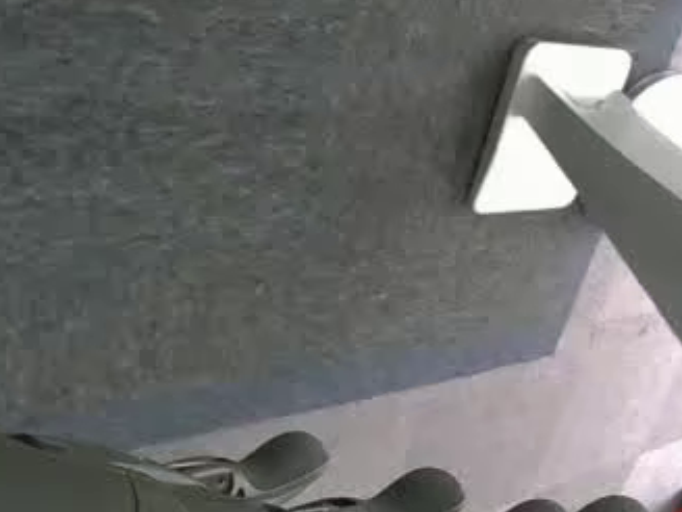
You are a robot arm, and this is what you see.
- Could you tell me how far apart pixel (418,319) and pixel (3,180) really are? Answer in a sentence.
- It's about 0.87 meters.
- what is distance of pixel (373,275) to the camera
Answer in a sentence.
- That's 1.63 meters.
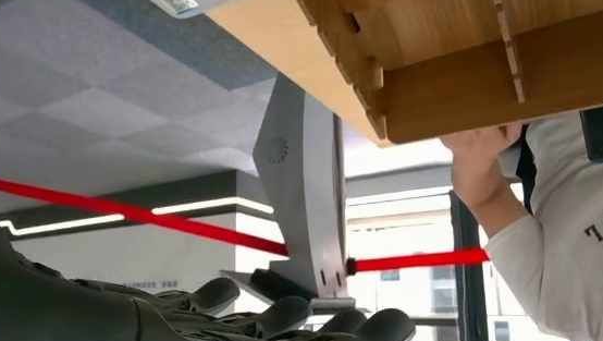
- Could you tell me how far apart pixel (346,49) and pixel (127,172) really are? Answer in a sentence.
- It's about 3.55 meters.
- what is distance of pixel (346,49) to the camera
Answer in a sentence.
- That's 0.33 meters.
